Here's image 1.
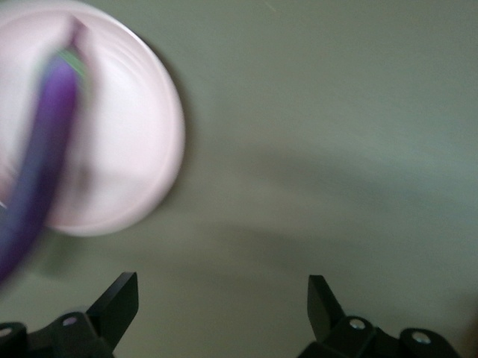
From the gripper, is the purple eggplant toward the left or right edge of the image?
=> left
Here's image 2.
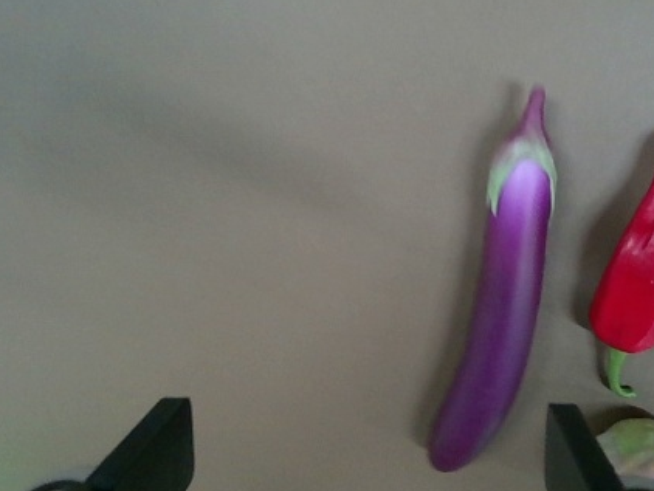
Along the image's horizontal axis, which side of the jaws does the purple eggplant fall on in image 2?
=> right
